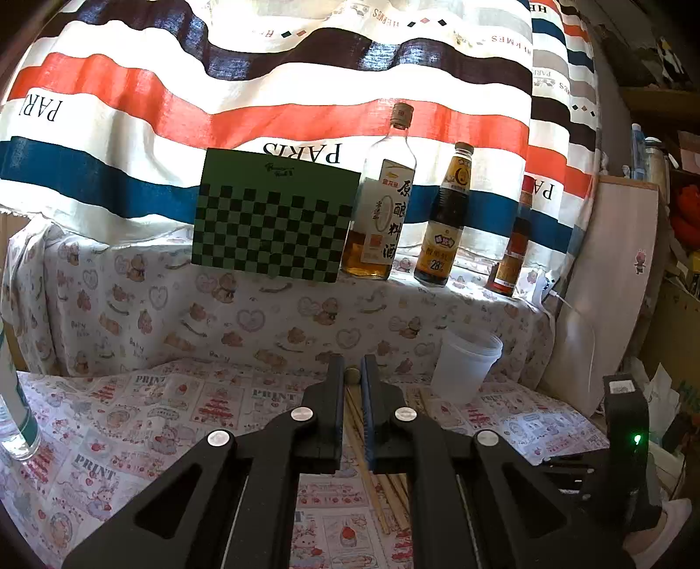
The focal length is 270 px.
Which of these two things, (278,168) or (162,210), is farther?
(162,210)

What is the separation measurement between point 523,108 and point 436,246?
11.78 inches

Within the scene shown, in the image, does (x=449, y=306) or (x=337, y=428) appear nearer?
(x=337, y=428)

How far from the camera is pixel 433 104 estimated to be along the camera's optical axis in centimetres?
32.8

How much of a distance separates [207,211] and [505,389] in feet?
1.804

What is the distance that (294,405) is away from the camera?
302mm

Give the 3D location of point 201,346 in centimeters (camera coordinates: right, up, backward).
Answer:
(-19.6, -7.2, -31.5)

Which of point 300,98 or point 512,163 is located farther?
point 512,163

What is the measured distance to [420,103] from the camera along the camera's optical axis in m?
0.324

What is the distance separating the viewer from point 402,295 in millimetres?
369

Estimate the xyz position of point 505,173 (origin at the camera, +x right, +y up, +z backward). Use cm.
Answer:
(25.2, 19.1, -34.7)

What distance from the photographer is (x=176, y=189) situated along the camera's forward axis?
0.286 meters

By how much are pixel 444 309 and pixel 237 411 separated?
0.322 metres

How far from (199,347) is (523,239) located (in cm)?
59.3

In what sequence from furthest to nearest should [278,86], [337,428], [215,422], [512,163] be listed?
[512,163] > [278,86] > [215,422] > [337,428]

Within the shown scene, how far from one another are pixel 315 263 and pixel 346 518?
0.862 ft

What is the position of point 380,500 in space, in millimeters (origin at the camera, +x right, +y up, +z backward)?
(29, -188, -189)

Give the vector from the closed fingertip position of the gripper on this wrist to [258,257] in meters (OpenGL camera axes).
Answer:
(-0.099, 0.074, -0.154)

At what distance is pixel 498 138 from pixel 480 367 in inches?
14.16

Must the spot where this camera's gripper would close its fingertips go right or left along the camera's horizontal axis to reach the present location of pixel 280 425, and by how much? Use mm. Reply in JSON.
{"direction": "left", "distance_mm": 20}

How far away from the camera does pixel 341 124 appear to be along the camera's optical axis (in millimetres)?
349

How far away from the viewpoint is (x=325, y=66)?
27.4cm

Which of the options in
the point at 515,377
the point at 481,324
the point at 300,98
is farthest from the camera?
the point at 515,377

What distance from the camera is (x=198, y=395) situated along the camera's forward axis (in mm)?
265

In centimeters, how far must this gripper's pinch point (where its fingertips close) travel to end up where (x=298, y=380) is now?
24.7

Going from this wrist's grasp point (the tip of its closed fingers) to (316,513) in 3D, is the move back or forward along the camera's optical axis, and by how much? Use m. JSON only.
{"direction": "forward", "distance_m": 0.036}

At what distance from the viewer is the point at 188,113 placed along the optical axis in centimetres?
26.0
